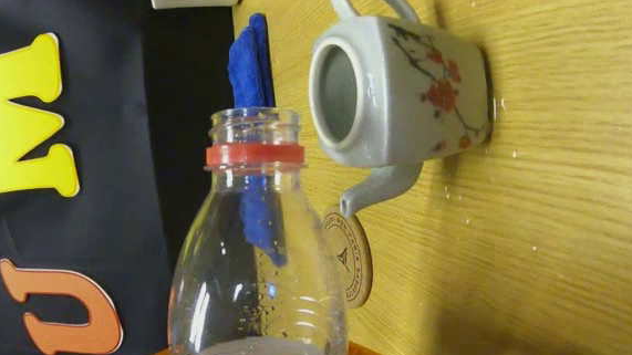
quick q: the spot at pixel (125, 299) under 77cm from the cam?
Yes.

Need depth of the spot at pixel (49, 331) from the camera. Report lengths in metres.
0.554m from the camera.

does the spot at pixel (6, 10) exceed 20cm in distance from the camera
Yes.

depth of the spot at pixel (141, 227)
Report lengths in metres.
Its depth is about 0.579m.

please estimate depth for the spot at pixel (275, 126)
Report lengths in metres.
The spot at pixel (275, 126) sits about 0.097m away.

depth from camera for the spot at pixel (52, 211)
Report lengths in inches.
Around 20.6in.

